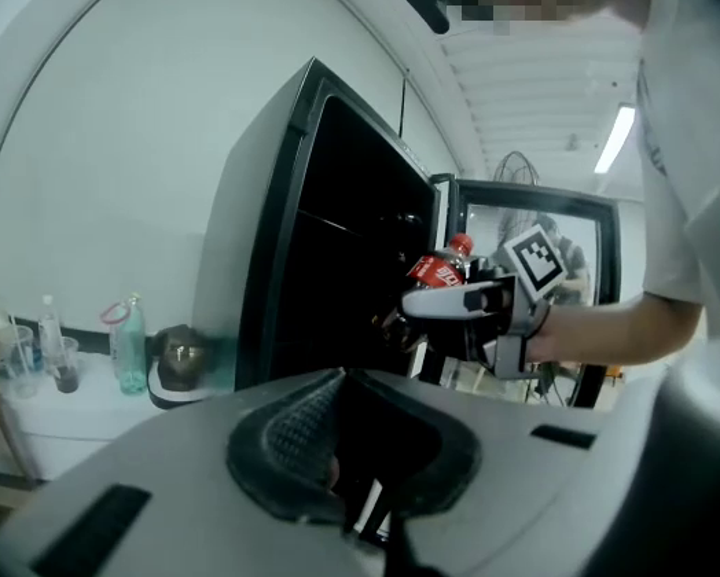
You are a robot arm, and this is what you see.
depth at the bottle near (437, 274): 220 millimetres
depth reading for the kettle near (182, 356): 455 millimetres
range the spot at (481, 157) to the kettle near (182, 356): 3798 millimetres
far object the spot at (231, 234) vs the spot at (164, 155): The spot at (164, 155)
